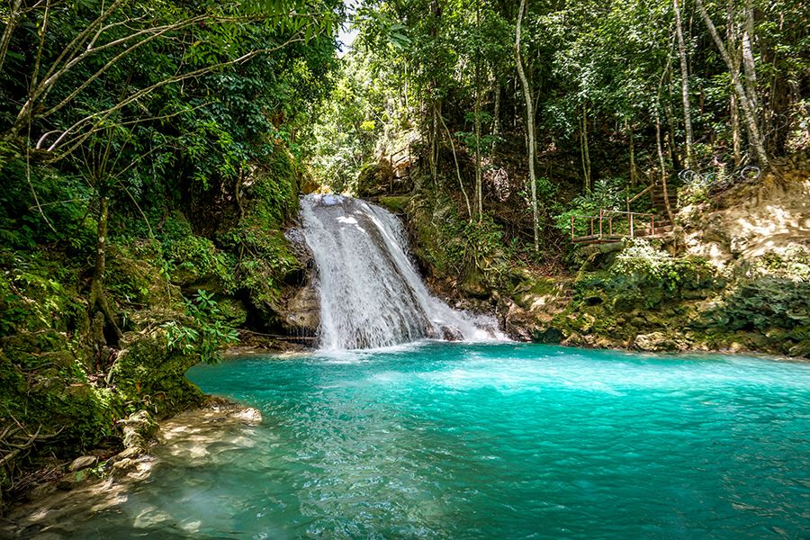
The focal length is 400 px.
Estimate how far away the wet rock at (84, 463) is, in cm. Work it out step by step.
Endpoints: (68, 468), (97, 458)
Physical span ≈ 26.4 cm
Span in pixels = √((97 − 68)² + (468 − 458)²) = 31 px
Distance from the camera = focal length × physical span ÷ span in pixels = 400 × 26.4 ÷ 31 = 340.6 cm
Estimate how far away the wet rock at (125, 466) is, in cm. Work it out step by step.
Endpoints: (111, 468), (136, 464)
Physical span ≈ 22.2 cm
Span in pixels = √((136 − 111)² + (468 − 464)²) = 25 px
Distance from the camera = focal length × physical span ÷ span in pixels = 400 × 22.2 ÷ 25 = 355.2 cm
